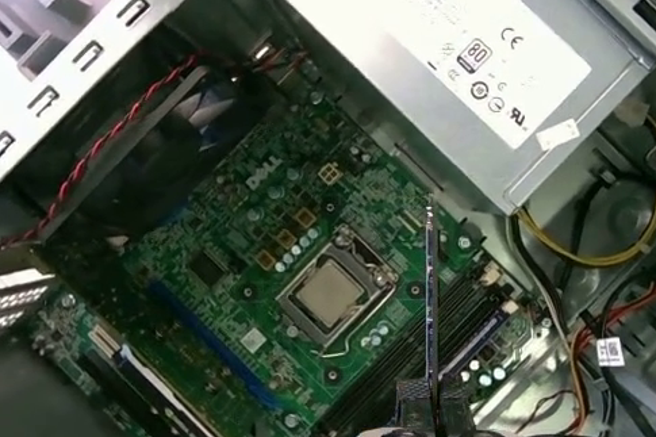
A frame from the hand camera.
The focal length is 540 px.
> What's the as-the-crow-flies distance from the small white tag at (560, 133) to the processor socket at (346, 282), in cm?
18.1 centimeters
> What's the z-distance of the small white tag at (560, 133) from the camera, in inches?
7.8 inches
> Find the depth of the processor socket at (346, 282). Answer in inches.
13.1 inches
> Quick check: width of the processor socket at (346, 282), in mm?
65 millimeters
